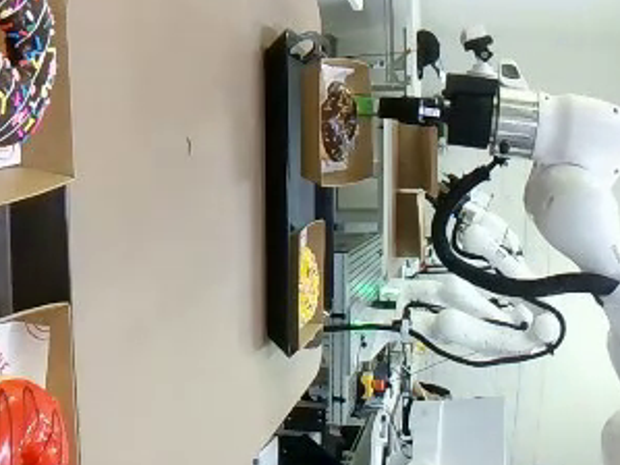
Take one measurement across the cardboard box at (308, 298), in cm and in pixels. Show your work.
Actual span: about 15.7 cm
Edges: (308, 225), (308, 343)
Span in pixels = 343 - 225 = 118 px
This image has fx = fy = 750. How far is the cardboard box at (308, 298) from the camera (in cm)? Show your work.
Distance = focal length * actual span / span in pixels = 750 * 15.7 / 118 = 99.8 cm
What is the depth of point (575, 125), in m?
0.840
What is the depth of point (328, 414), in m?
2.521
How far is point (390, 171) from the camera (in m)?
2.400
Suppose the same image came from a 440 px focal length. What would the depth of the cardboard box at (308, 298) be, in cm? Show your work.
Distance = focal length * actual span / span in pixels = 440 * 15.7 / 118 = 58.5 cm
